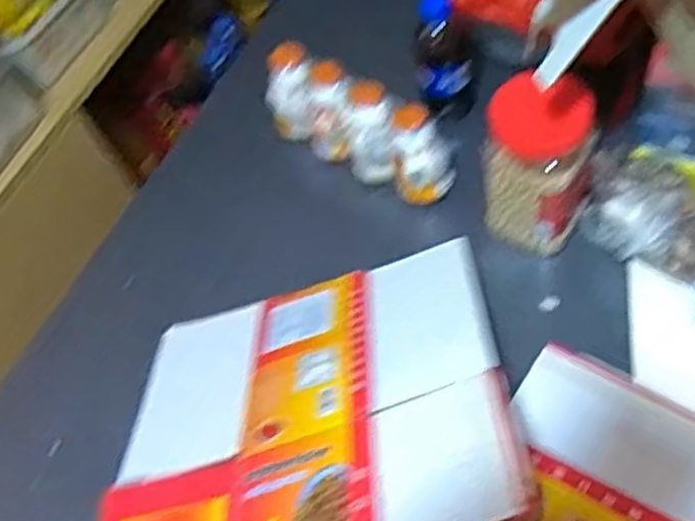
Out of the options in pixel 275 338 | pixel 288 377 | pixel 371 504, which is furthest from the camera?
pixel 275 338

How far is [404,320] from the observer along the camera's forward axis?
693 millimetres

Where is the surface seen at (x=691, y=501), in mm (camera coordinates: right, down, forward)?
(295, 208, 547)

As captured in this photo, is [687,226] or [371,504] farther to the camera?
[687,226]

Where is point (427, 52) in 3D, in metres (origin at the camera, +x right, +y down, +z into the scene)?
(0.091, -0.223, 0.776)

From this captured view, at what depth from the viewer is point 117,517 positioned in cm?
55.4

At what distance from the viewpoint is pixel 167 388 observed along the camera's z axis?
2.184 feet

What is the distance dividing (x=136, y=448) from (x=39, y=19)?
902 millimetres

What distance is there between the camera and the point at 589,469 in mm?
588

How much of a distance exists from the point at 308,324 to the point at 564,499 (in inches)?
11.26

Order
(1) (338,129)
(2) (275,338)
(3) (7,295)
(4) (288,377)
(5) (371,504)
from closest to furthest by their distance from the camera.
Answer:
(5) (371,504), (4) (288,377), (2) (275,338), (1) (338,129), (3) (7,295)

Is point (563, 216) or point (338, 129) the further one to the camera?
point (338, 129)

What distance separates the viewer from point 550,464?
0.587 metres

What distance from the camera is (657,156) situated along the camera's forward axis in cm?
68.5

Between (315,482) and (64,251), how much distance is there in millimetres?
877

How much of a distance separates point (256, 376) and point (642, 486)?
1.151 ft

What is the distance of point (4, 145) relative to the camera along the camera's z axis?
1215 mm

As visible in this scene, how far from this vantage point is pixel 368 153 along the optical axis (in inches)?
31.05

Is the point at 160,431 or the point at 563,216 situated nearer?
the point at 160,431

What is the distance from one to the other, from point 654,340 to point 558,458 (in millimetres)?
172

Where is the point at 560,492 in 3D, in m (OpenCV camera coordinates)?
(0.184, 0.201, 0.574)

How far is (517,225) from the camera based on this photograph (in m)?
0.716

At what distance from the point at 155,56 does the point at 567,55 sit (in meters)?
1.139
